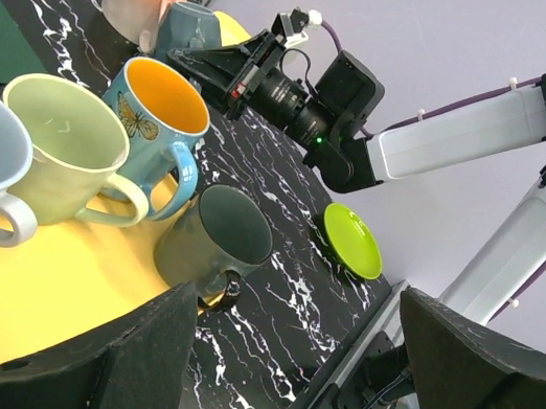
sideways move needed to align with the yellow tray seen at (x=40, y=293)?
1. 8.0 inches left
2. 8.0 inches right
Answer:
1.
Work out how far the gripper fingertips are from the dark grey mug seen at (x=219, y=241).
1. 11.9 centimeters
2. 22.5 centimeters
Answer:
2.
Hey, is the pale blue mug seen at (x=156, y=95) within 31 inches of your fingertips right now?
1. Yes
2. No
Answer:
1.
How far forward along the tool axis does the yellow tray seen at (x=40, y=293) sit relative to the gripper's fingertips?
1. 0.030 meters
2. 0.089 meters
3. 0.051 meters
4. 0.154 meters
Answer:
2.
